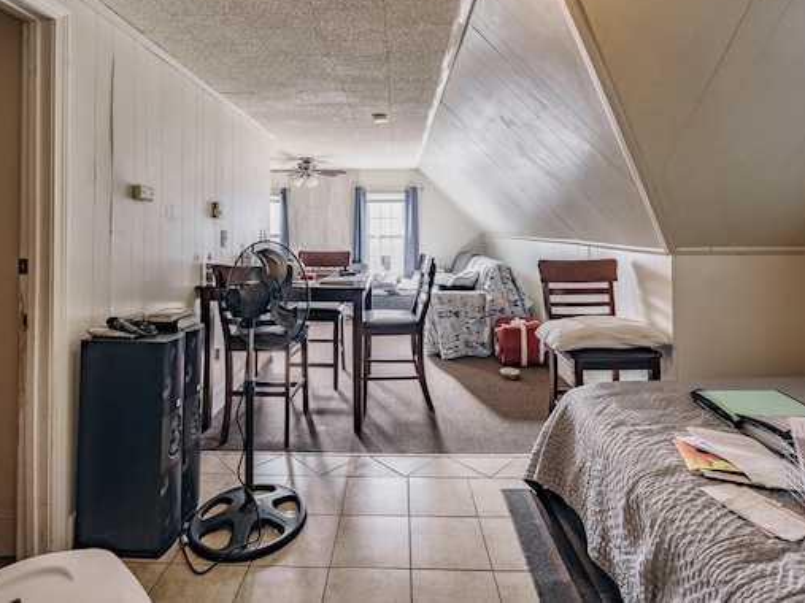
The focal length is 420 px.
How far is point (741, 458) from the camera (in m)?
1.068
